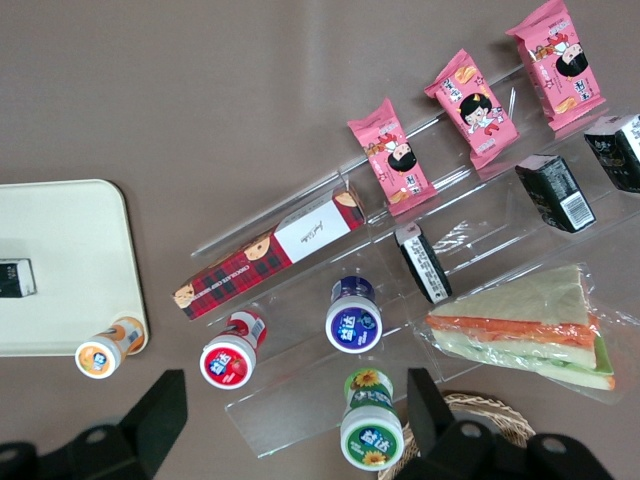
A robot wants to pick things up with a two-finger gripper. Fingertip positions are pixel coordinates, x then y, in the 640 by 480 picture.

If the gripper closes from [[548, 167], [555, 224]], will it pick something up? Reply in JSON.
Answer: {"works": false, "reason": "too_narrow"}

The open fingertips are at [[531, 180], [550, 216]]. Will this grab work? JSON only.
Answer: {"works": false, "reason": "too_narrow"}

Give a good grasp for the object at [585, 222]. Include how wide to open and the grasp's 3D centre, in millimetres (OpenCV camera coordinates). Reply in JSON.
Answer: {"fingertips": [[523, 207], [582, 185]], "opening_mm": 58, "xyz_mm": [227, -44, 381]}

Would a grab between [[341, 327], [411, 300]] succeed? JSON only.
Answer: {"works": false, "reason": "finger_hits_object"}

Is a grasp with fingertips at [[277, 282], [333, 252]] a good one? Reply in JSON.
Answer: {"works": false, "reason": "misses"}

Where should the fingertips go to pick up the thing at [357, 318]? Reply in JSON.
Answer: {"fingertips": [[317, 313], [391, 315]]}

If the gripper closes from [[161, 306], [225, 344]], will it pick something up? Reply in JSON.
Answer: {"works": false, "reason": "finger_hits_object"}

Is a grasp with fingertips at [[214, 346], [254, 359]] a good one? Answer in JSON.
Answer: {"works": false, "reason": "too_narrow"}

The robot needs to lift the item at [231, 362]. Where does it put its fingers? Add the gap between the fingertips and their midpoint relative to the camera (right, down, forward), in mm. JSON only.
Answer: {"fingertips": [[203, 333], [264, 368]], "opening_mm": 76, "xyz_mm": [-99, 121, 419]}

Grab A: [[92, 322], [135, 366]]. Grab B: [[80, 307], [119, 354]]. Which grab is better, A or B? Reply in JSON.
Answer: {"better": "A", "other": "finger_hits_object"}

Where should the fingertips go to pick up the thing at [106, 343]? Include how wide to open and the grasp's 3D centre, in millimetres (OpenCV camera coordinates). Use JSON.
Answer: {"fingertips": [[90, 328], [128, 368]], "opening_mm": 76, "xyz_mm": [-299, 151, 531]}

